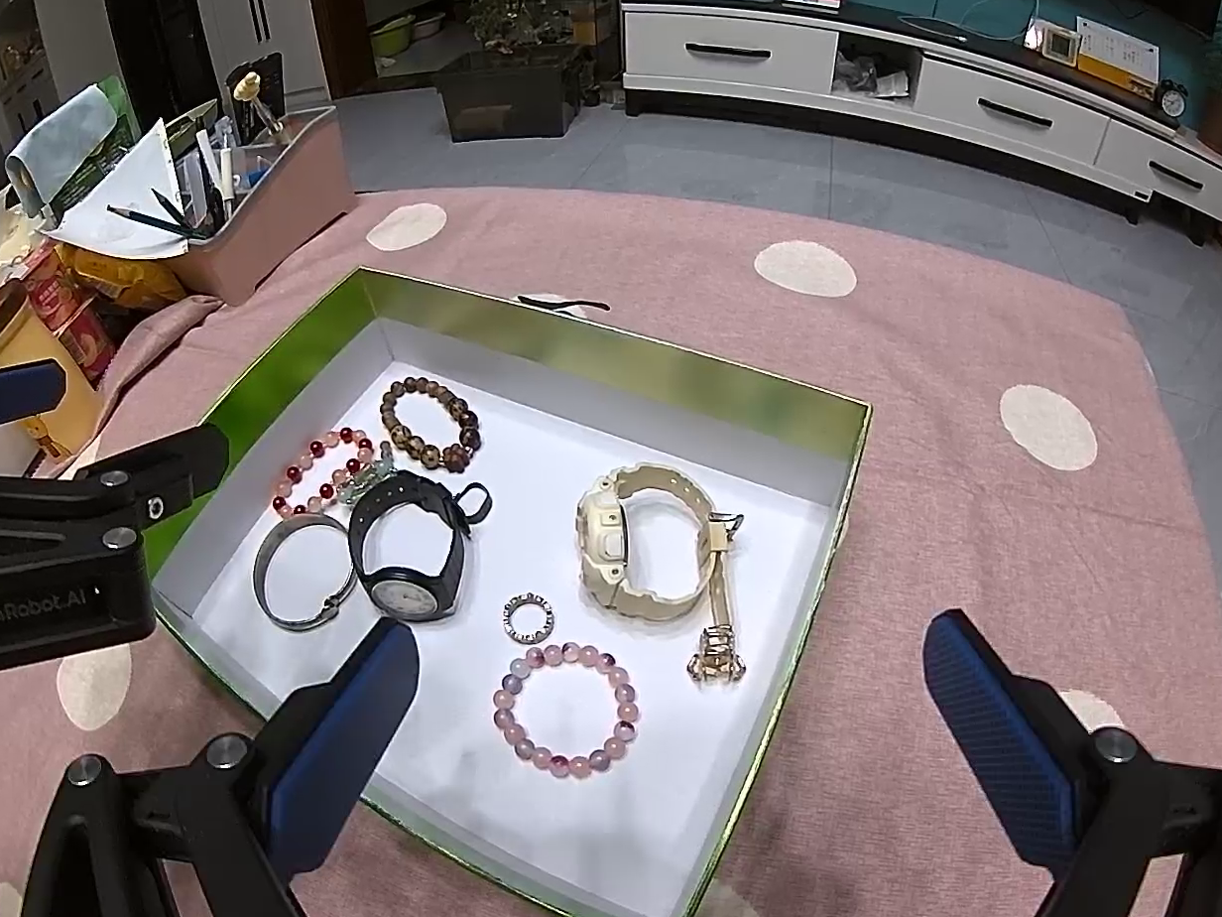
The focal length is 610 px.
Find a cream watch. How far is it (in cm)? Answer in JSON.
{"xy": [603, 528], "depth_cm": 23.2}
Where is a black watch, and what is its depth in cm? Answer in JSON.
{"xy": [411, 595], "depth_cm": 23.0}
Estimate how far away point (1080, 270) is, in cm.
126.5
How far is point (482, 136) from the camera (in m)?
1.592
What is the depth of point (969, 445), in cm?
31.4
